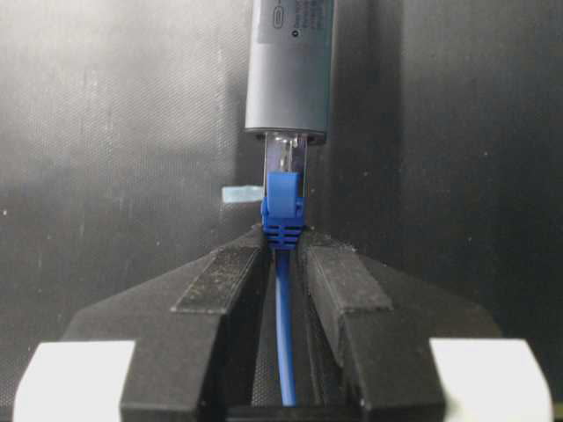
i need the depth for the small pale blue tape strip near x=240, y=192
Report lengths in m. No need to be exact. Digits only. 0.22
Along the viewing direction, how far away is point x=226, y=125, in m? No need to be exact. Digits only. 0.23
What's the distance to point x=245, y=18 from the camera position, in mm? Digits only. 230
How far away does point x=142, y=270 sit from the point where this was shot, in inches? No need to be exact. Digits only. 9
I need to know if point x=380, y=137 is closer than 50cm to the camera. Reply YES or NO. YES.
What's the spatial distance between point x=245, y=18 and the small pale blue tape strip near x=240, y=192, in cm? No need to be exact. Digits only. 7
